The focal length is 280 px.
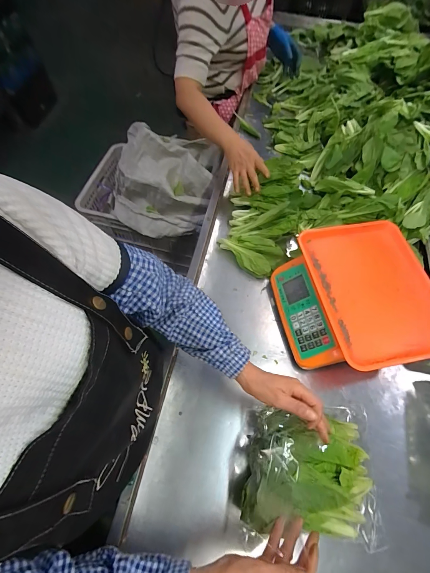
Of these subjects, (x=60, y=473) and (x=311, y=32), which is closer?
(x=60, y=473)

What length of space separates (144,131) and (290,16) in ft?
3.750

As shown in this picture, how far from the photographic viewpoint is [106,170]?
1.198m

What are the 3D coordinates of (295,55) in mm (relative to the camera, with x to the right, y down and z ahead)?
(277, -796, 977)

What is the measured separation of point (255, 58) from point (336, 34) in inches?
23.11

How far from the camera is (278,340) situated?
605mm

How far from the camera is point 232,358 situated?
44.2cm

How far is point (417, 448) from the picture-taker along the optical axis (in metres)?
0.574

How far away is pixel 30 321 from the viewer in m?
0.224

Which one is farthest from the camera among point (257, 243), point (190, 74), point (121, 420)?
point (190, 74)

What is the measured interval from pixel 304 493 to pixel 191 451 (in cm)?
19.1

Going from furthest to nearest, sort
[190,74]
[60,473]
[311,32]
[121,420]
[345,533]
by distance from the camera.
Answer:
1. [311,32]
2. [190,74]
3. [345,533]
4. [121,420]
5. [60,473]

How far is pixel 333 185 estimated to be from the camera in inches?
28.21

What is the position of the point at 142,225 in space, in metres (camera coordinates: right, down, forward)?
(-0.250, -0.211, 0.976)

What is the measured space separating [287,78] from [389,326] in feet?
3.294

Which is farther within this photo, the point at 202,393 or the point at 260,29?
the point at 260,29

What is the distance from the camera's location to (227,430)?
1.712 feet

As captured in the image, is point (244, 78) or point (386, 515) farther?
point (244, 78)

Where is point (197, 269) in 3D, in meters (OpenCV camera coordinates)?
(-0.041, -0.041, 0.659)

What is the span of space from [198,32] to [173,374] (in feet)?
2.754

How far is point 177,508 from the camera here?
0.467 m

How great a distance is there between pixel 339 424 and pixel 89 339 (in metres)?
0.442

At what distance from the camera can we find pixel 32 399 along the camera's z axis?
0.227m
